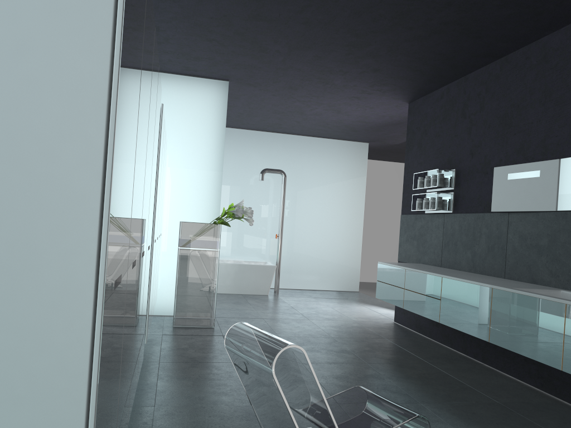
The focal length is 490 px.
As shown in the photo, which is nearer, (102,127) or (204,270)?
(102,127)

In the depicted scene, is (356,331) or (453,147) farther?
(356,331)

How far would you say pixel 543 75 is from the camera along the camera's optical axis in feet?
17.7

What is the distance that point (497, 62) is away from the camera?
621cm

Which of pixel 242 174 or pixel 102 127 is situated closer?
pixel 102 127

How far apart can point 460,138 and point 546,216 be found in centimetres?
209

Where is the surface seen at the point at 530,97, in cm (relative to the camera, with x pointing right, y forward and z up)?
(276, 558, 143)

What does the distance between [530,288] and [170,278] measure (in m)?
5.10

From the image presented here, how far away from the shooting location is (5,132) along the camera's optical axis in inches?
51.4

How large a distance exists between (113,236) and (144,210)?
4.74ft

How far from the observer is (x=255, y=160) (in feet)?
38.9

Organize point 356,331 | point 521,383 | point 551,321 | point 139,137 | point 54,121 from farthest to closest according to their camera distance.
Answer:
point 356,331
point 521,383
point 551,321
point 139,137
point 54,121

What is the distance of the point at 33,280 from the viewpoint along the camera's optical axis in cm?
132

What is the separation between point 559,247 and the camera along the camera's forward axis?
4.98 metres

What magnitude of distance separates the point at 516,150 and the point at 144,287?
4.51m

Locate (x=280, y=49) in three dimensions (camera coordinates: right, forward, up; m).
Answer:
(-0.07, 6.36, 2.25)

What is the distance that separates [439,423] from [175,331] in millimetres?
3810

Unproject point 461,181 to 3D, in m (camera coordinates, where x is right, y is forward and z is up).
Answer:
(2.43, 6.80, 0.59)

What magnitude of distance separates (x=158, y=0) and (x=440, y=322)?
470cm

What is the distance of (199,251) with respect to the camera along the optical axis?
23.1 ft

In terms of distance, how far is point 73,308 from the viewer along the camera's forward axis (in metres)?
1.35

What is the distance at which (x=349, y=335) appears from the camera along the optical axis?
7181 mm

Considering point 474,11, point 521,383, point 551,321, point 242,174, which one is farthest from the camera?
point 242,174
